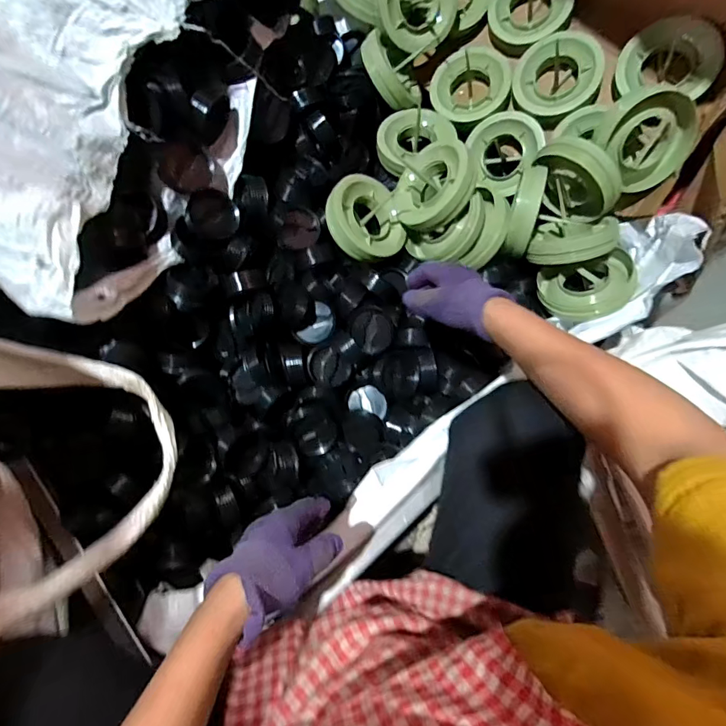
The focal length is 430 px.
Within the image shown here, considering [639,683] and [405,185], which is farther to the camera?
[405,185]

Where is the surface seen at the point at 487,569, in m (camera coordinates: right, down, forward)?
(0.117, 0.194, 0.405)

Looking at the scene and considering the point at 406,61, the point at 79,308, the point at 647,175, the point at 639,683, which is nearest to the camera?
the point at 639,683

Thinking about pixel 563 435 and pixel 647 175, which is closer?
pixel 563 435

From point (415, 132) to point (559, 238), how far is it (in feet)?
0.960

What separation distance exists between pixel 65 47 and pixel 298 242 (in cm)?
32.8

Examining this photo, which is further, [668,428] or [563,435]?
[563,435]

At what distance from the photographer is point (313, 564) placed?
36.6 cm

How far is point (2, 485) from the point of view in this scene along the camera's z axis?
0.489m

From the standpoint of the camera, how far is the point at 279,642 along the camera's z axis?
436 millimetres

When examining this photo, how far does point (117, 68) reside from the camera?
469mm

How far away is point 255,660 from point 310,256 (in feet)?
1.669

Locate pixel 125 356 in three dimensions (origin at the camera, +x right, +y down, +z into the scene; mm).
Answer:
(-321, -9, 579)

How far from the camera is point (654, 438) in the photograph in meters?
0.312

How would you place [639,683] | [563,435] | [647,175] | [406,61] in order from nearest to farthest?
[639,683] < [563,435] < [647,175] < [406,61]

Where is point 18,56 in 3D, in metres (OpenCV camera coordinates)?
(-0.351, -0.313, 0.438)

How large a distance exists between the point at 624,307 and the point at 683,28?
1.308ft

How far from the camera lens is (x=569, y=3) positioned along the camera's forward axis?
2.231 feet

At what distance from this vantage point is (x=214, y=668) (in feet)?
0.973

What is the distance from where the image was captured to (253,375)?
623mm

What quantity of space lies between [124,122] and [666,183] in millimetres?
730

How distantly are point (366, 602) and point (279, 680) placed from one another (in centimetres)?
12.5

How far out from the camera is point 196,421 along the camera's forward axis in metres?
0.581
